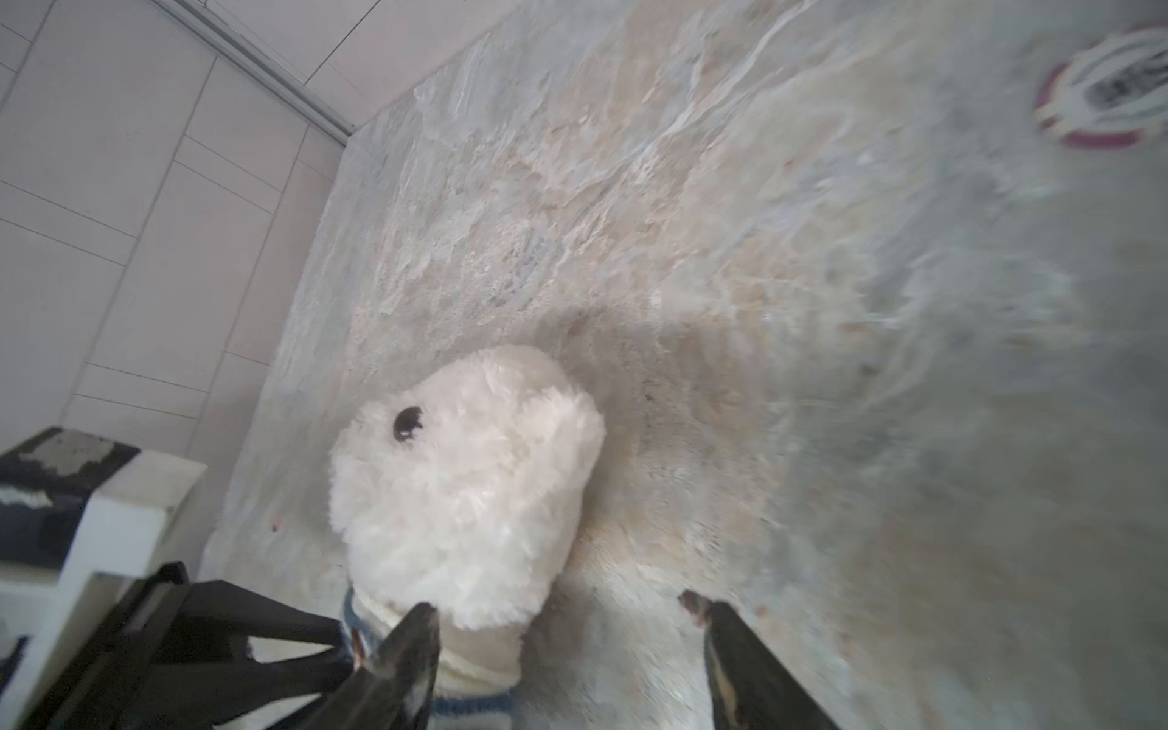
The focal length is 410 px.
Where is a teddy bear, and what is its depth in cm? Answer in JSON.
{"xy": [464, 460], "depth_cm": 15.3}
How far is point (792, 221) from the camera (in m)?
0.185
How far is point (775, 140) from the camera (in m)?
0.201
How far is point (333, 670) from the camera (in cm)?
17.9
